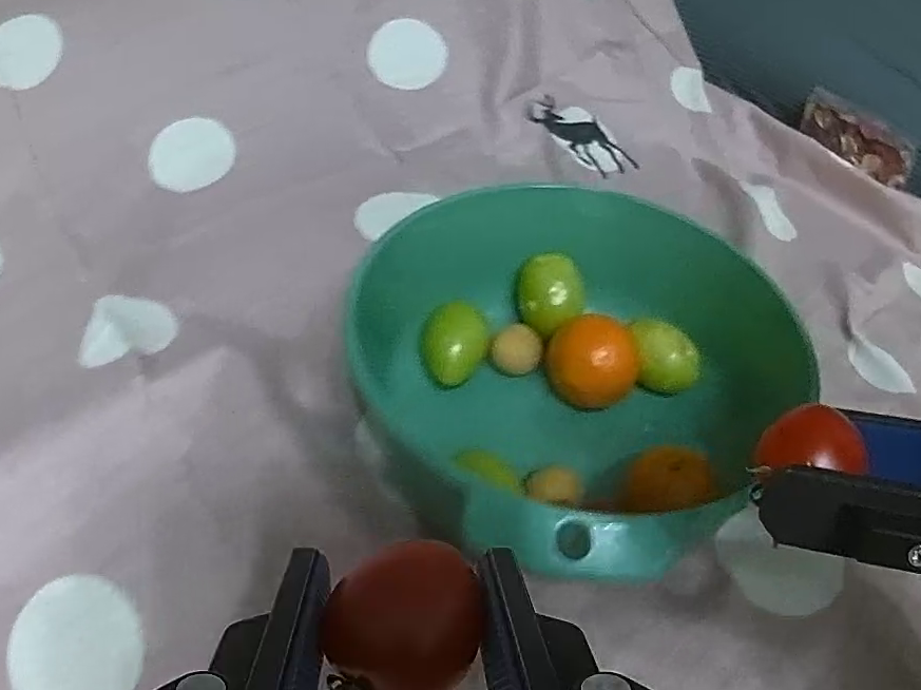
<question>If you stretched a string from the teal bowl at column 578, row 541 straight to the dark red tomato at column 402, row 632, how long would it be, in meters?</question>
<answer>0.107m</answer>
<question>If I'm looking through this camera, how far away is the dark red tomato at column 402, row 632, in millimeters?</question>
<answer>99mm</answer>
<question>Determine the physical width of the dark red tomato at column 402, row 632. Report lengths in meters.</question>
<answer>0.026m</answer>
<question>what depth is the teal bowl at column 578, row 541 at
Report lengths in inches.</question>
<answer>7.6in</answer>
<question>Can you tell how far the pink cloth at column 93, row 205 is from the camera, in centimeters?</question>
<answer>43.3cm</answer>
